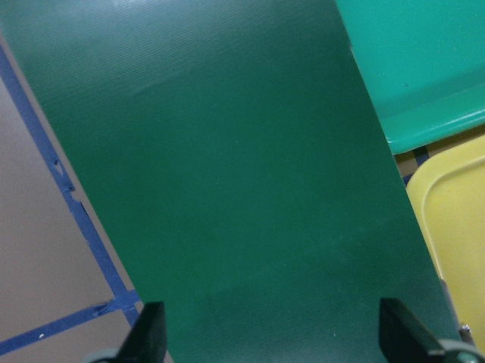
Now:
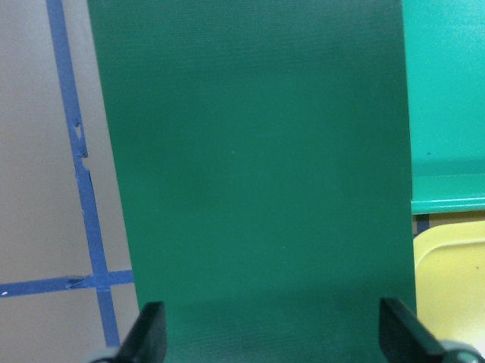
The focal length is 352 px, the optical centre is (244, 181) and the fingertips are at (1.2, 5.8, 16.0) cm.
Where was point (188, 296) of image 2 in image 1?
[194, 294]
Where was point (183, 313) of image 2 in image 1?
[188, 309]
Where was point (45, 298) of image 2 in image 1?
[79, 330]
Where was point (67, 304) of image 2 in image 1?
[100, 331]
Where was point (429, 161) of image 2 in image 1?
[409, 92]
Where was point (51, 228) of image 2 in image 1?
[63, 264]
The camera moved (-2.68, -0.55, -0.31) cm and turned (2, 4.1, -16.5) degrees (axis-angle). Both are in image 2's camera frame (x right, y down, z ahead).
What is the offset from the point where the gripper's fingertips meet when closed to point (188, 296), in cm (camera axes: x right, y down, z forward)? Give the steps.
Match in image 1: (194, 294)
Lens distortion: small
Without the rotation = (194, 294) rotated by (-2, -4.1, 16.5) degrees = (135, 286)
Shift in x = 135 − 188 = -53 px
Pixels from centre = 135 − 244 = -109 px
Depth = (focal length × move right − pixels from centre × move ahead) ÷ shift = (352 × (-2.68) − (-109) × (-0.31)) ÷ (-53) = (-943.36 − 33.79) ÷ (-53) = -977.15 ÷ (-53) = 18.4 cm
Right of the camera = (x − centre x) × depth ÷ focal length = (188 − 244) × 18.4 ÷ 352 = -2.9 cm
Down from the camera = (y − centre y) × depth ÷ focal length = (296 − 181) × 18.4 ÷ 352 = 6.0 cm
Offset = (right, down, depth) − fingertips = (-2.9, 6.0, 18.4) − (1.2, 5.8, 16.0) = (-4.1, 0.2, 2.4) cm
If I closed now, would that point be between the fingertips? no
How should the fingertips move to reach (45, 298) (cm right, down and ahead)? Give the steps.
Match in image 1: (79, 330)
Lens distortion: small
Without the rotation = (79, 330) rotated by (-2, -4.1, 16.5) degrees = (5, 291)
Shift in x = 5 − 45 = -40 px
Pixels from centre = 5 − 244 = -239 px
Depth = (focal length × move right − pixels from centre × move ahead) ÷ shift = (352 × (-2.68) − (-239) × (-0.31)) ÷ (-40) = (-943.36 − 74.09) ÷ (-40) = -1017.45 ÷ (-40) = 25.4 cm
Right of the camera = (x − centre x) × depth ÷ focal length = (45 − 244) × 25.4 ÷ 352 = -14.4 cm
Down from the camera = (y − centre y) × depth ÷ focal length = (298 − 181) × 25.4 ÷ 352 = 8.4 cm
Offset = (right, down, depth) − fingertips = (-14.4, 8.4, 25.4) − (1.2, 5.8, 16.0) = (-15.6, 2.6, 9.4) cm
If I closed now, would that point be between the fingertips? no
